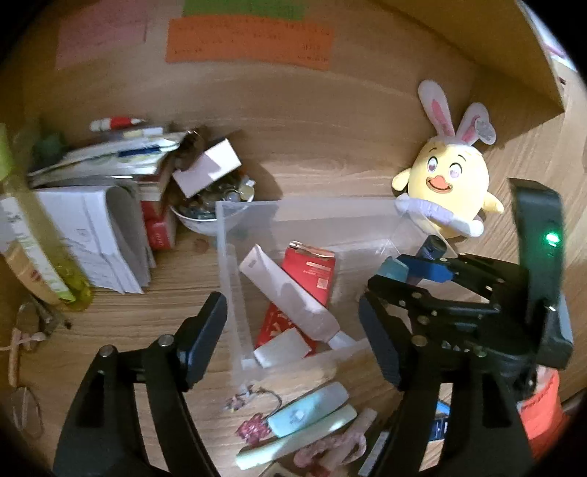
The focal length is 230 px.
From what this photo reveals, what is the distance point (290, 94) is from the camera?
0.256 m

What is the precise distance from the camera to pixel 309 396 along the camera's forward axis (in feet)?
0.510

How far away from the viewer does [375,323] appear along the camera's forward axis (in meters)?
0.091

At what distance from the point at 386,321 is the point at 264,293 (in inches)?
6.02

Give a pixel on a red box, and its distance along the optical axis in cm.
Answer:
(312, 272), 23.1 cm

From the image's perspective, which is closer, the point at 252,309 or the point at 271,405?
the point at 271,405

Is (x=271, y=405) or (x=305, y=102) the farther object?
(x=305, y=102)

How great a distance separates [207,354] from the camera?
7.9 centimetres

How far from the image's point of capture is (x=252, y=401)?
0.154 metres

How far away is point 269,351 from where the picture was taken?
0.154 m

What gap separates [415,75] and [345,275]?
0.343 m

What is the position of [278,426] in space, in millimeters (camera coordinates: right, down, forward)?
(-12, 149, 132)

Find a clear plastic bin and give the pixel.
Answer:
(235,228)

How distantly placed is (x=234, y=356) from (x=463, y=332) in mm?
134

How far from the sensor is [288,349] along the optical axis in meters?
0.158

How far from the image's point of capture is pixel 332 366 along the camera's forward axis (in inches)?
7.41

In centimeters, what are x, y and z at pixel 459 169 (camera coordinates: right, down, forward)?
(26.0, -10.7, 27.2)

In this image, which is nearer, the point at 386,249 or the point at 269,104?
the point at 269,104

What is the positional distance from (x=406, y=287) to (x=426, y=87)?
338 millimetres

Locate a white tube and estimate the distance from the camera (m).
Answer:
(290, 297), 0.212 m

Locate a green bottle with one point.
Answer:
(40, 250)
